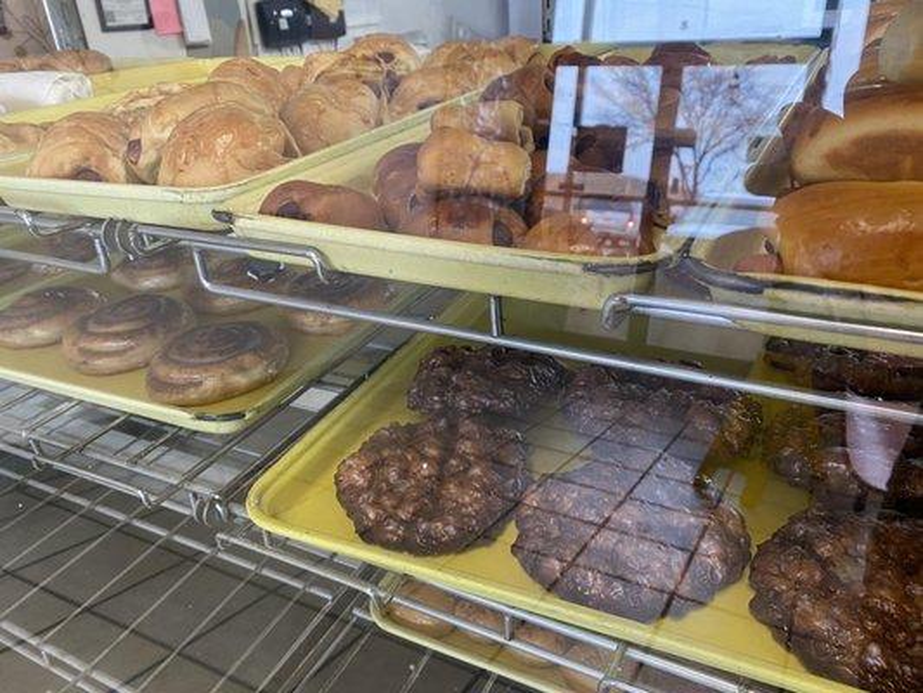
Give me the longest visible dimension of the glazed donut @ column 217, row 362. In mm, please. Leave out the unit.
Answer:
109
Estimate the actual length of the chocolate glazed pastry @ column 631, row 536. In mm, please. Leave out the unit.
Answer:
143
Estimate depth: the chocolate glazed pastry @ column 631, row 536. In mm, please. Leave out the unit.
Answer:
695
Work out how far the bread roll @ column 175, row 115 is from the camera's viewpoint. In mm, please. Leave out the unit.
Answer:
822
